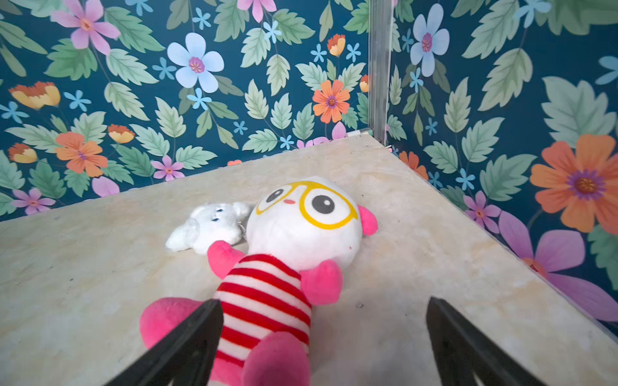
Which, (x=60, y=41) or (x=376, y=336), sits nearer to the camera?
(x=376, y=336)

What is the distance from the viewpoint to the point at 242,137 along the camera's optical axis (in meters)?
0.446

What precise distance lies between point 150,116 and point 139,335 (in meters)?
0.343

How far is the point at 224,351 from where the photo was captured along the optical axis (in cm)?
13.6

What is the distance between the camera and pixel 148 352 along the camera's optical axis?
2.57 inches

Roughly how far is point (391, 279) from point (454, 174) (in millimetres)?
220

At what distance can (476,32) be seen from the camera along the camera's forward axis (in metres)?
0.259

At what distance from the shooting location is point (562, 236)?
0.225 metres

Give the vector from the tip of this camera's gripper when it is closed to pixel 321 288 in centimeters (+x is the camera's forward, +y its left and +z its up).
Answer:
(6.7, -0.6, -1.7)

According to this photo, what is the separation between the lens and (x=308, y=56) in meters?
0.403

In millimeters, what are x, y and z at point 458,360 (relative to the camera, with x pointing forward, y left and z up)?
(77, -52, -56)

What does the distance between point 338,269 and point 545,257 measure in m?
0.255

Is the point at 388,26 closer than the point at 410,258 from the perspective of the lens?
No

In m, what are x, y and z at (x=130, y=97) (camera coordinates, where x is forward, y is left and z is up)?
(0.375, 0.317, 0.150)

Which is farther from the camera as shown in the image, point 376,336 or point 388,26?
point 388,26

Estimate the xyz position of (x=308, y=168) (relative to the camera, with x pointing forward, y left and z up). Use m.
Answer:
(0.435, 0.007, 0.041)

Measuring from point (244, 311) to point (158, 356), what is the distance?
0.088 meters

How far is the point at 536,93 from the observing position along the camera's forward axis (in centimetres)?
21.8

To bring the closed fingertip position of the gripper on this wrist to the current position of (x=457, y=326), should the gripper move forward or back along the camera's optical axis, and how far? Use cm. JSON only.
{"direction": "back", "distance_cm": 2.0}

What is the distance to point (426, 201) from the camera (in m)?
0.296

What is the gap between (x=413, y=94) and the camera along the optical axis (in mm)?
387

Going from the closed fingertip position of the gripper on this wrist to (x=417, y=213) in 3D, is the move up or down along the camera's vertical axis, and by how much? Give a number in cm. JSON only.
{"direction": "up", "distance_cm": 2.3}

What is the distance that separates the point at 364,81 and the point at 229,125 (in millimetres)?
288

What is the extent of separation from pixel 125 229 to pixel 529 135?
0.551 m

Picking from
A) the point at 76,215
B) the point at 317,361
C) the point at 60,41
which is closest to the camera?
the point at 317,361

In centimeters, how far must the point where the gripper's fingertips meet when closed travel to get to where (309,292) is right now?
7.3

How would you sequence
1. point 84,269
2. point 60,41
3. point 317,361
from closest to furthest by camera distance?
point 317,361, point 84,269, point 60,41
